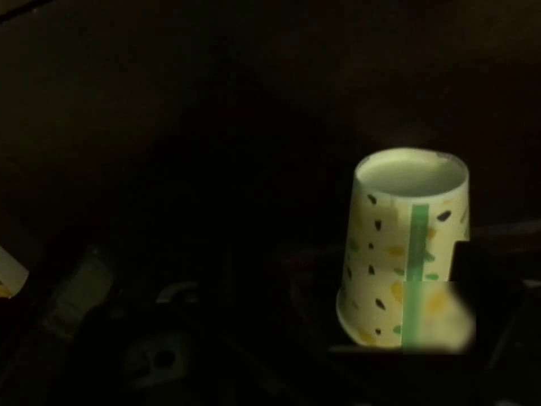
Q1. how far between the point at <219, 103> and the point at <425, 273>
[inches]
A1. roughly 6.1 inches

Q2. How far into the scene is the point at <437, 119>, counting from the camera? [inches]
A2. Close to 9.4 inches.

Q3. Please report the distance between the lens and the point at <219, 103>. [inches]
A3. It's roughly 10.0 inches from the lens.

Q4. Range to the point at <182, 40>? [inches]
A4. About 9.1 inches.

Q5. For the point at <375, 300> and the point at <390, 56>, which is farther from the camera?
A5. It would be the point at <375, 300>.

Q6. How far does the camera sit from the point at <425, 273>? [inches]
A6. 9.1 inches.

